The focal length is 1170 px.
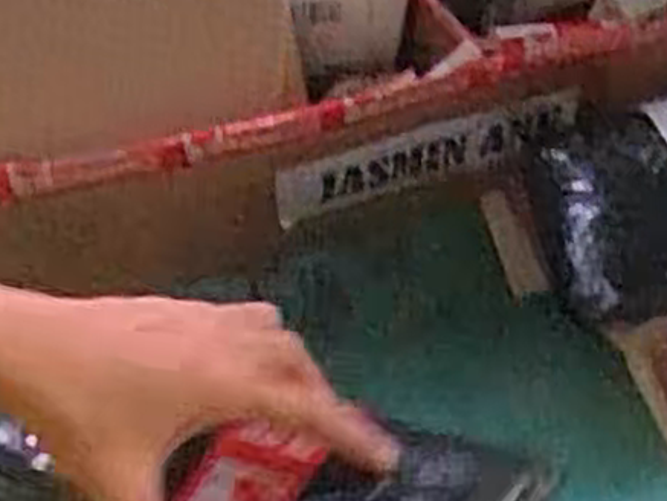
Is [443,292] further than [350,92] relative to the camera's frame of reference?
Yes

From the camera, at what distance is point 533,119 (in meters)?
0.692

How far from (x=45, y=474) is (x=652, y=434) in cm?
33.9

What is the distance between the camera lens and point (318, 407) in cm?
49.4

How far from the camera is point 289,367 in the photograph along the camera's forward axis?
512 millimetres

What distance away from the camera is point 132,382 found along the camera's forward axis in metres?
0.461

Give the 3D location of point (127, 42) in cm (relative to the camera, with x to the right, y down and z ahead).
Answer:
(-10.9, -11.2, 63.7)

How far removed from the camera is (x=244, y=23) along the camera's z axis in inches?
25.67

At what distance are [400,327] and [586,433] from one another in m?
0.132

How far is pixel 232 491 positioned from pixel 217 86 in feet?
0.785

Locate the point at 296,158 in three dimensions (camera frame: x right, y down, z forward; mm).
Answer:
(-20, -53, 667)

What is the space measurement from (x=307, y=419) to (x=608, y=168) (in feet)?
0.884

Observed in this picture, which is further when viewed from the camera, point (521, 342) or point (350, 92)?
point (521, 342)

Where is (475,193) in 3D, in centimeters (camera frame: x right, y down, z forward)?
(8.7, -3.5, 70.3)

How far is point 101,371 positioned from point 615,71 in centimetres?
38.8

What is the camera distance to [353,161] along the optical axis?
2.228 ft

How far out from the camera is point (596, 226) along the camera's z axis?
0.638 metres

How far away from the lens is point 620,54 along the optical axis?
2.281 ft

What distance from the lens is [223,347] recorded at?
1.611ft

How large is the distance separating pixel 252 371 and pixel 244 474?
0.146ft

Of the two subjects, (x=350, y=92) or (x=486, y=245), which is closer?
(x=350, y=92)
